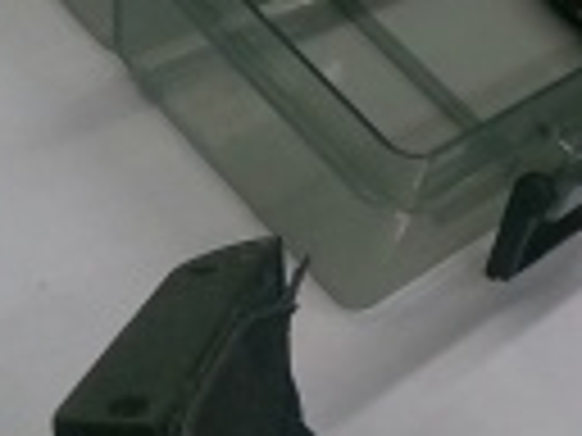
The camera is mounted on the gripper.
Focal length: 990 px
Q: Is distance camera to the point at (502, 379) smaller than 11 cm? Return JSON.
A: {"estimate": false}
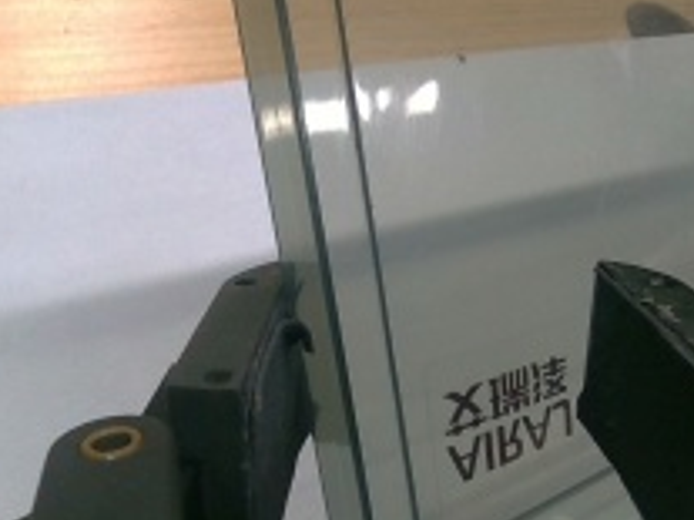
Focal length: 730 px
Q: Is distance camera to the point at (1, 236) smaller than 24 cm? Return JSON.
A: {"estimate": true}
